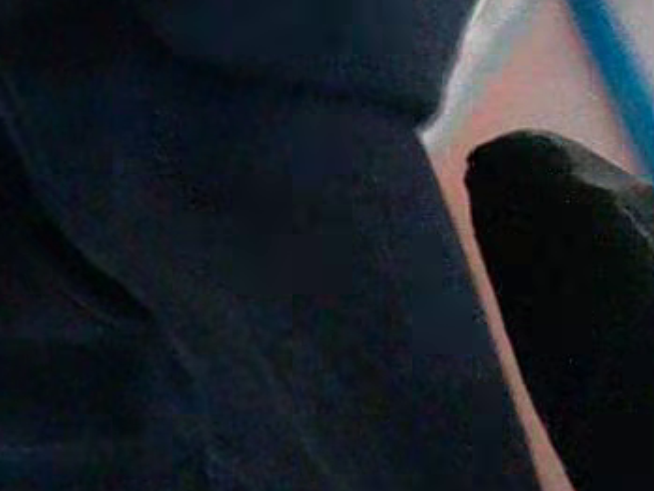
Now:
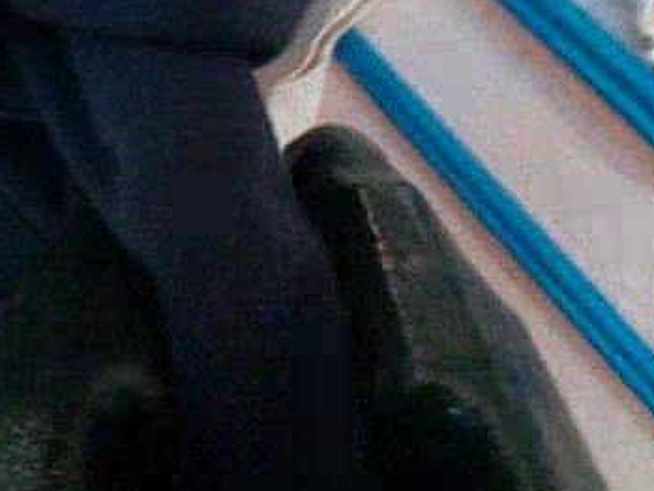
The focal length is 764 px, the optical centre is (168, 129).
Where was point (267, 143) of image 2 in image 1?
on the gripper
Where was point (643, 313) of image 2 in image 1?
out of view
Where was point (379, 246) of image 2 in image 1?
on the gripper
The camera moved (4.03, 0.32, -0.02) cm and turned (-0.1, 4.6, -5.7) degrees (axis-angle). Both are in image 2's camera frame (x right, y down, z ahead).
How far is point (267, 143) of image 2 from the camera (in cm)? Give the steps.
Same point in image 1: it moves with the camera, so can't triangulate
Estimated depth: about 6.4 cm
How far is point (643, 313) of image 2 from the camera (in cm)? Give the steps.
Same point in image 1: out of view, so can't triangulate
Estimated depth: about 14.9 cm
